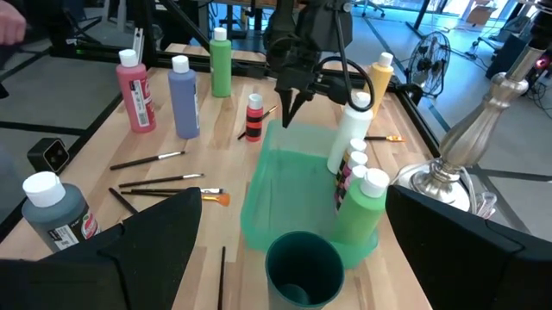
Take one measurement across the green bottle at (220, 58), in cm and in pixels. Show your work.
Actual size ≈ 16.3 cm
Endpoints: (220, 27), (220, 96)
Apparent size = 96 - 27 = 69 px
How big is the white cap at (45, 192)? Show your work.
Actual size ≈ 3.3 cm
Endpoints: (35, 173), (52, 204)
Apparent size = sqrt((52 - 35)^2 + (204 - 173)^2) = 35 px
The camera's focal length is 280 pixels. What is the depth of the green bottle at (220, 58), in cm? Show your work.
Depth = focal length * actual size / apparent size = 280 * 16.3 / 69 = 66.1 cm
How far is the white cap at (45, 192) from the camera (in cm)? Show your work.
Depth = focal length * actual size / apparent size = 280 * 3.3 / 35 = 26.4 cm
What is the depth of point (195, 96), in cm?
52.8
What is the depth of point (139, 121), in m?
0.555
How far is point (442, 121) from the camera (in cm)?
241.1
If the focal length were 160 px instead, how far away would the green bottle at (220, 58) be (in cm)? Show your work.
Depth = focal length * actual size / apparent size = 160 * 16.3 / 69 = 37.8 cm
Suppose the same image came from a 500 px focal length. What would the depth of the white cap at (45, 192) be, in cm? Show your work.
Depth = focal length * actual size / apparent size = 500 * 3.3 / 35 = 47.1 cm
